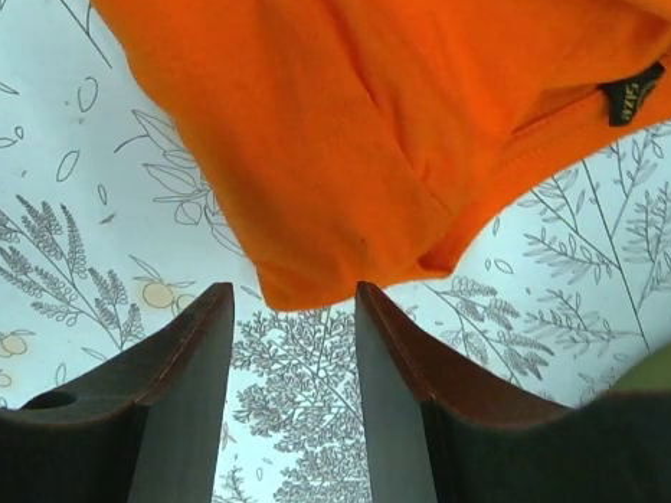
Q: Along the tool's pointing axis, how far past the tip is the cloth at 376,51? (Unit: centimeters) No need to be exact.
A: 5 cm
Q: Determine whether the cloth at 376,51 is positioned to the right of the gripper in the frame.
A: Yes
